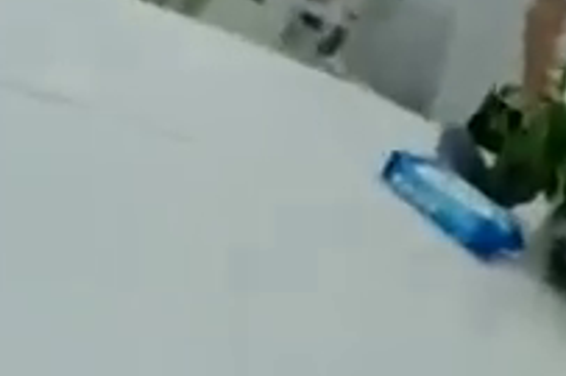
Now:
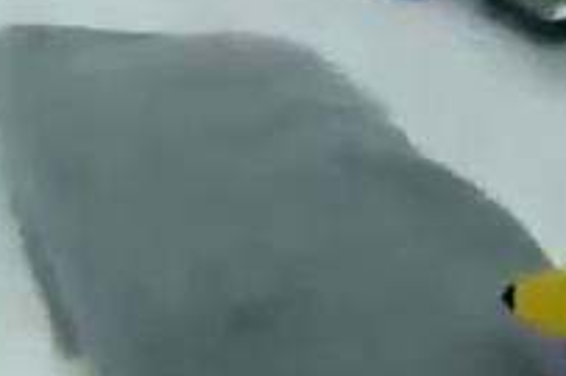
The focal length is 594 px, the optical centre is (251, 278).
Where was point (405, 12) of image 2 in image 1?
[481, 276]
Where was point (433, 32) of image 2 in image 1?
[502, 298]
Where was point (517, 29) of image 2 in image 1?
out of view
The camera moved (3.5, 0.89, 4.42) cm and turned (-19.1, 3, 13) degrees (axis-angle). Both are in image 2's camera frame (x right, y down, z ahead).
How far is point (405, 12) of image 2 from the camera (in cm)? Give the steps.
Match in image 1: (481, 276)
Lens distortion: too large to triangulate
Depth ≈ 47.9 cm
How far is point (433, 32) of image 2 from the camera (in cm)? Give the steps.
Match in image 1: (502, 298)
Lens distortion: too large to triangulate
Depth ≈ 46.3 cm
